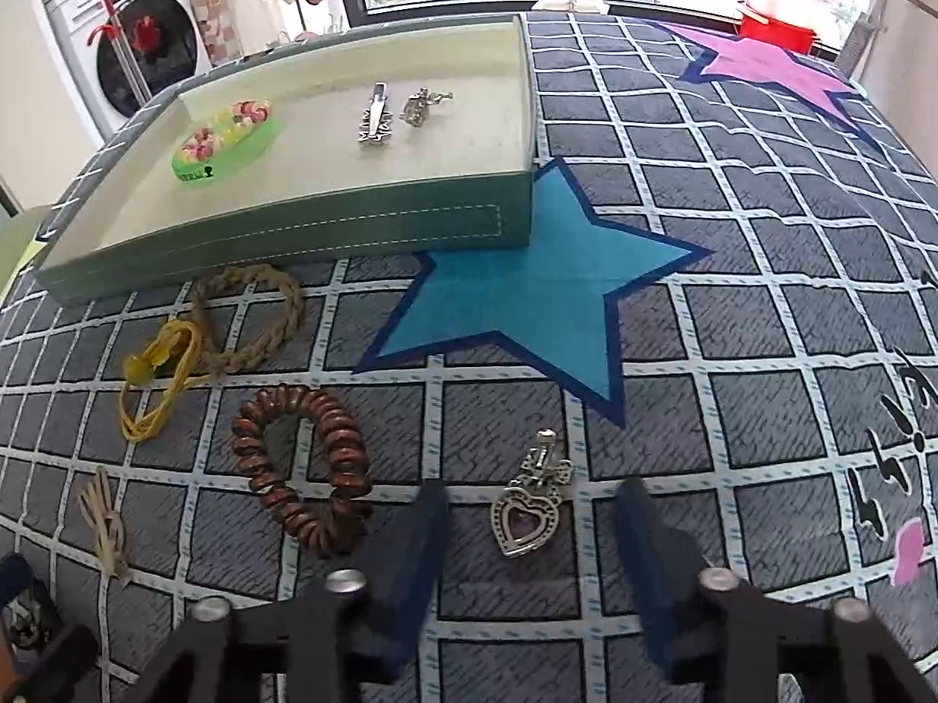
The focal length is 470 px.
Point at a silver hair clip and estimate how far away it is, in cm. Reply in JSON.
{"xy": [531, 499], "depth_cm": 12.8}
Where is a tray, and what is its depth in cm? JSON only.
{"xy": [446, 184], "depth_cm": 14.8}
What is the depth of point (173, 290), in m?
0.175
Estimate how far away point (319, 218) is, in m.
0.156
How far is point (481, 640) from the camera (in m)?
0.109
